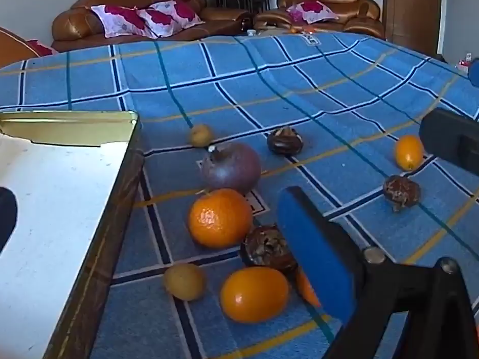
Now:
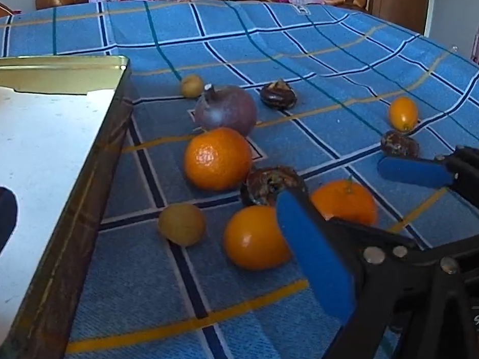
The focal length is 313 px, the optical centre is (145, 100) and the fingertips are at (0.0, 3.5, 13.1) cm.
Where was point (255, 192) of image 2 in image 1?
[253, 252]
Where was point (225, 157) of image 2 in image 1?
[225, 220]
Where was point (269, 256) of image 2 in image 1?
[261, 311]
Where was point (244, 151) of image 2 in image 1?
[244, 212]
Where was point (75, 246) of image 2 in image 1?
[90, 301]
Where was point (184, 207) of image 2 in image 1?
[187, 265]
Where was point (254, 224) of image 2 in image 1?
[248, 284]
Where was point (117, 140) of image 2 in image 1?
[129, 195]
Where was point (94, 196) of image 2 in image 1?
[107, 253]
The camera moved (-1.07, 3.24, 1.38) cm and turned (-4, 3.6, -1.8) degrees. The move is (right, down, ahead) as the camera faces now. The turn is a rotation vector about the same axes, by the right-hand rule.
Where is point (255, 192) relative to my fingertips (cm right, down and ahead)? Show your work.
Same point in image 1: (253, 252)
Lens distortion: too large to triangulate
Estimated depth: about 17.5 cm
Right of the camera: about 6.7 cm
Down from the camera: about 5.6 cm
Offset = (right, down, depth) - fingertips = (6.7, 5.6, 17.5) - (0.0, 3.5, 13.1) = (6.7, 2.1, 4.4) cm
Would the fingertips close on that exact spot? no
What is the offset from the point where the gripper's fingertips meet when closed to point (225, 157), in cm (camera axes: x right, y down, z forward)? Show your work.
Same point in image 1: (225, 220)
Lens distortion: too large to triangulate
Estimated depth: about 18.7 cm
Right of the camera: about 5.0 cm
Down from the camera: about 3.5 cm
Offset = (right, down, depth) - fingertips = (5.0, 3.5, 18.7) - (0.0, 3.5, 13.1) = (5.0, 0.0, 5.6) cm
Would the fingertips close on that exact spot? no
